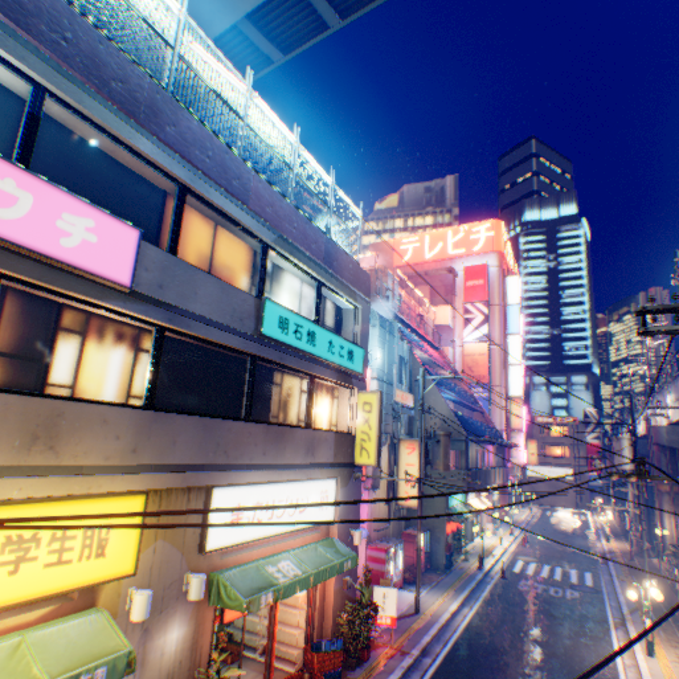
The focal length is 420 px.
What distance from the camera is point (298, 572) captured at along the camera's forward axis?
10.3 metres

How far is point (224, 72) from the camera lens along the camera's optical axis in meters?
9.97

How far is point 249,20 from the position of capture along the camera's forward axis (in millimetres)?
19444

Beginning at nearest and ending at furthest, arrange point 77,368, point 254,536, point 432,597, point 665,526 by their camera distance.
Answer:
point 77,368, point 254,536, point 432,597, point 665,526

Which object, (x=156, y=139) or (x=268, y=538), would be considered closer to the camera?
(x=156, y=139)

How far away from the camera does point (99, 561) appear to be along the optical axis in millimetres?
6699

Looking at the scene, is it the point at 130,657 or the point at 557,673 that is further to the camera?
the point at 557,673

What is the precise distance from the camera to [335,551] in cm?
1231

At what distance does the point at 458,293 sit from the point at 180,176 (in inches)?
1735

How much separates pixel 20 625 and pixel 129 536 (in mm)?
1720

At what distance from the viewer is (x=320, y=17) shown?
19389 millimetres

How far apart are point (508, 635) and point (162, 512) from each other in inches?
691

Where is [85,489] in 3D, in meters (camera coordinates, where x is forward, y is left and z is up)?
(6.47, 3.93, -2.33)

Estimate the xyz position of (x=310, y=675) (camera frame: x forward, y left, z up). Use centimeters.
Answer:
(1098, 77, -896)

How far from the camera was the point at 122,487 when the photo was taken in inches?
276

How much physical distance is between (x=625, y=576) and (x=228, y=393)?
87.7 ft

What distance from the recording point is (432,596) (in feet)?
61.3

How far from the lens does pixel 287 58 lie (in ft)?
69.1

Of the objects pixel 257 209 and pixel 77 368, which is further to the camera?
pixel 257 209

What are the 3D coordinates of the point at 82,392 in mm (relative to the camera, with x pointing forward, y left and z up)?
(7167, 4364, -916)

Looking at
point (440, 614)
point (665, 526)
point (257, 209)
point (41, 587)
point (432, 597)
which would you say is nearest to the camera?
point (41, 587)

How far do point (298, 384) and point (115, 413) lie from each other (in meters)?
6.34

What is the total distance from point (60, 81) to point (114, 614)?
8636 millimetres
